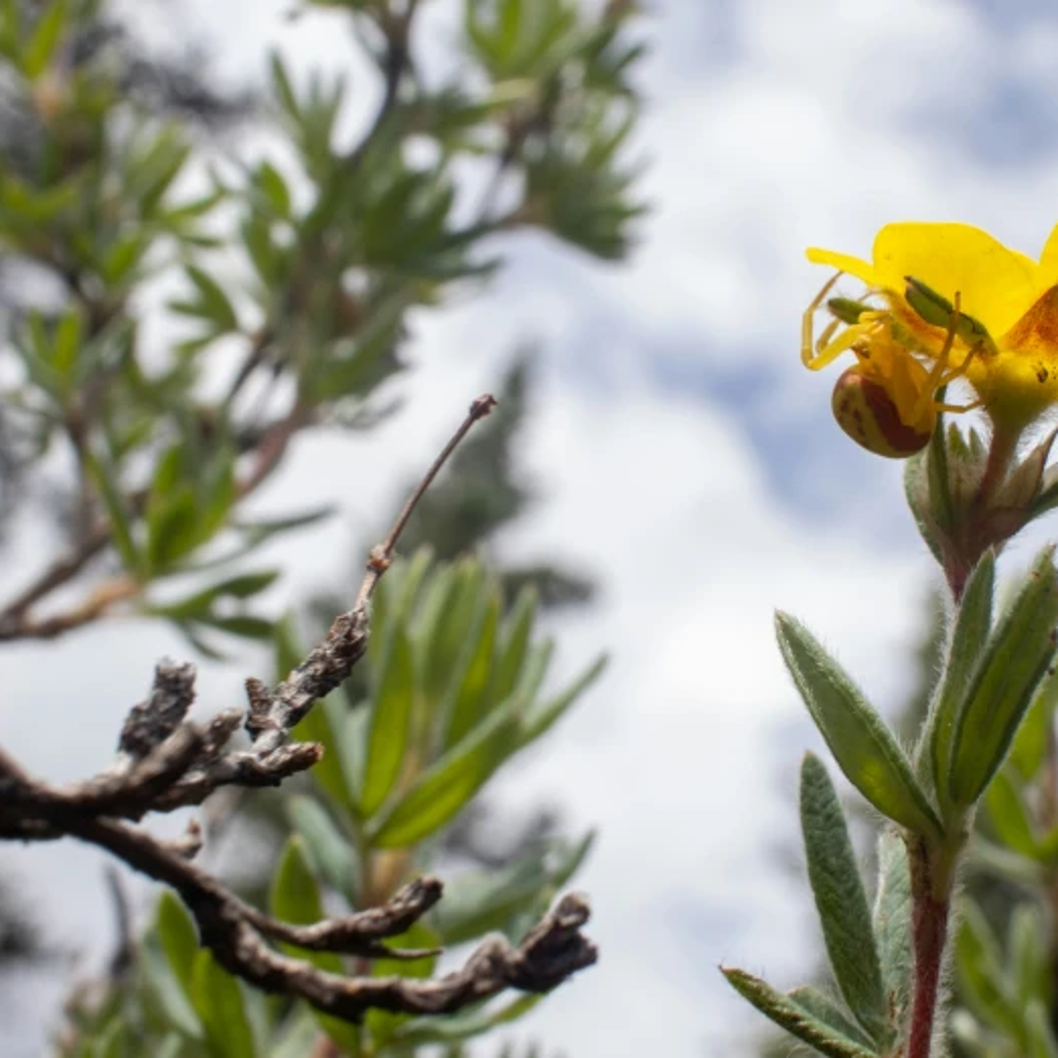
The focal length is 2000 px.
longest side of the green leaf at pixel (842, 900): 1.7 cm
the yellow flower at pixel (1012, 311) depth: 11.5 cm
